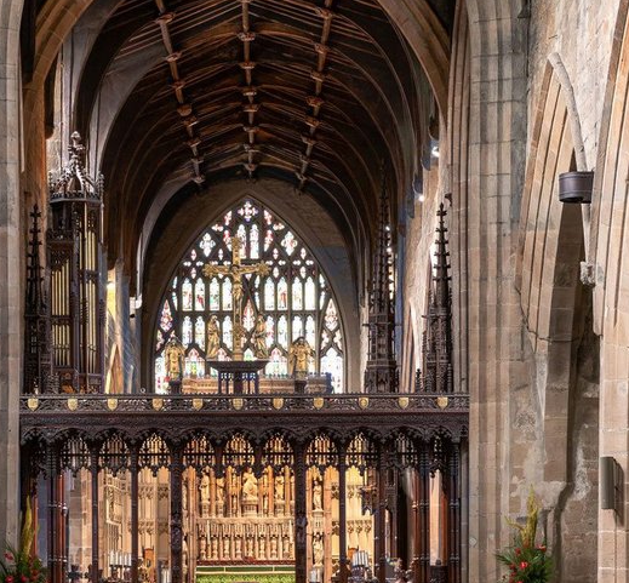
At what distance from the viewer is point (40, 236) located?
26711mm

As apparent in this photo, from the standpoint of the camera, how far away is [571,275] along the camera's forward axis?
63.8 feet

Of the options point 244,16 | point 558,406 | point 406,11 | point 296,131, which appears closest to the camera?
point 558,406

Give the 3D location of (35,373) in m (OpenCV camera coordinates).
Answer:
(-3.48, 1.03, 22.44)

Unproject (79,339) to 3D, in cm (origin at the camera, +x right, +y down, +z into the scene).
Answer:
(-346, 71, 2646)

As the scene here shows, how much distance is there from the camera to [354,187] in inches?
1659

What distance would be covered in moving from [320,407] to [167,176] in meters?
22.7

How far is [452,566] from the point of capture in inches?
855

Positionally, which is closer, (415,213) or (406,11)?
(406,11)

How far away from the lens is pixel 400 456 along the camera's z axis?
71.5ft

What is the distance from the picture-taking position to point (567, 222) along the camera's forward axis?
19040 mm

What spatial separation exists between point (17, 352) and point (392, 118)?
1536cm

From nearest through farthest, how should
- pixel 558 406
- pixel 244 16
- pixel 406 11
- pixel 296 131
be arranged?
pixel 558 406 < pixel 406 11 < pixel 244 16 < pixel 296 131

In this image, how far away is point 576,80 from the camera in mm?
17635

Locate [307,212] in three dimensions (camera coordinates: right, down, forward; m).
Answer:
(-0.19, -2.07, 47.40)

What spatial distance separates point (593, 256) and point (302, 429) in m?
6.20

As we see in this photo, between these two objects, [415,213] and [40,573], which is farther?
[415,213]

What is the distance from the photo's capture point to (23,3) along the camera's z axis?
21.7 m

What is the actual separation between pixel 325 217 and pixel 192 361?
17.0ft

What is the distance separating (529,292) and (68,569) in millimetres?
13523

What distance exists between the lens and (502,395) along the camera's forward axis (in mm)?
20483

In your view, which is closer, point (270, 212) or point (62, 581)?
point (62, 581)

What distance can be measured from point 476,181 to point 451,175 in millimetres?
3625
